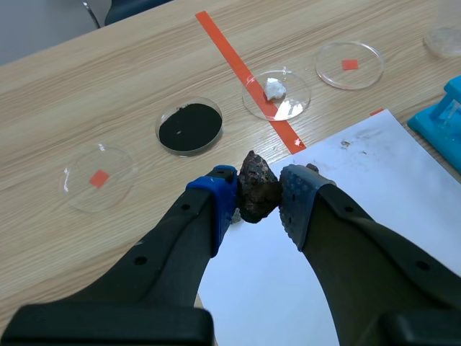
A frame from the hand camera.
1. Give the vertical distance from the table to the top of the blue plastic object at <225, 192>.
It reaches 0.194 m.
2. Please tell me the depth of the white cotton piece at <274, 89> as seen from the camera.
Somewhere near 0.371 m.
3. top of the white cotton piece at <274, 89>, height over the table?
It reaches 0.016 m.
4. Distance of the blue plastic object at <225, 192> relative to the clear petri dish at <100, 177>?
I'd say 0.280 m.
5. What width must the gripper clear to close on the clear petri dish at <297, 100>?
Probably around 0.093 m.
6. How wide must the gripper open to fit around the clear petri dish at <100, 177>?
Maybe 0.090 m.
